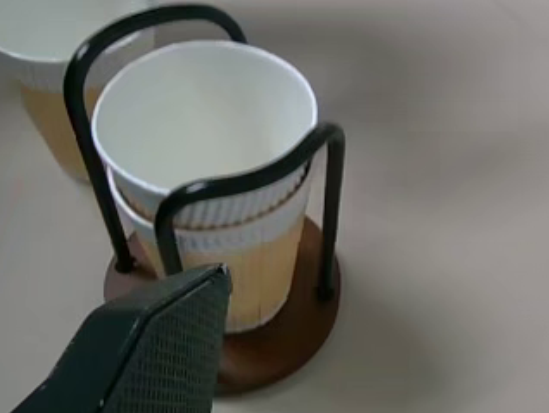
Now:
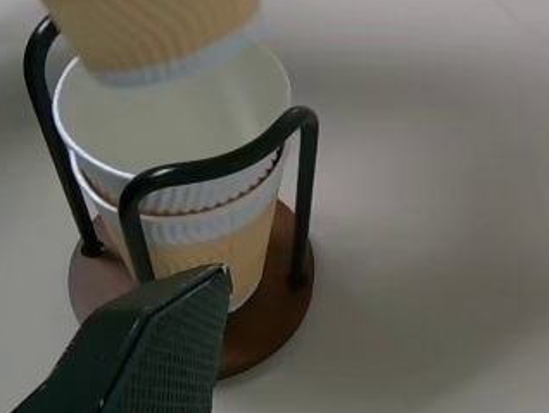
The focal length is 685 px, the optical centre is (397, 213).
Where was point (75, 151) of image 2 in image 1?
[112, 168]
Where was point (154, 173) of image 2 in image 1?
[188, 189]
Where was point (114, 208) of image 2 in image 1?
[150, 223]
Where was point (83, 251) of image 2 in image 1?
[117, 267]
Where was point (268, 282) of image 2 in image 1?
[296, 296]
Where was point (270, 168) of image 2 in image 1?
[298, 183]
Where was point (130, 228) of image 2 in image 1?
[164, 243]
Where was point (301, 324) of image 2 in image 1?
[327, 338]
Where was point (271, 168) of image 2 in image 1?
[300, 183]
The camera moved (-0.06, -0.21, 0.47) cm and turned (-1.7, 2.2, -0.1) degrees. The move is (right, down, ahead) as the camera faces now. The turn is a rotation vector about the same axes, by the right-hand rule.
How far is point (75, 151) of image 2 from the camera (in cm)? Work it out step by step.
In image 1: (112, 168)
Lens distortion: small
Without the rotation = (112, 168) rotated by (1.7, -2.2, 0.1) degrees = (80, 146)
Parallax in x = 80 − 75 = 5 px, too small to triangulate
Depth by eye ≈ 20.3 cm
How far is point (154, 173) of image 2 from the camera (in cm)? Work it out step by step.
In image 1: (188, 189)
Lens distortion: small
Without the rotation = (188, 189) rotated by (1.7, -2.2, 0.1) degrees = (159, 168)
Parallax in x = 159 − 154 = 5 px, too small to triangulate
Depth by eye ≈ 18.8 cm
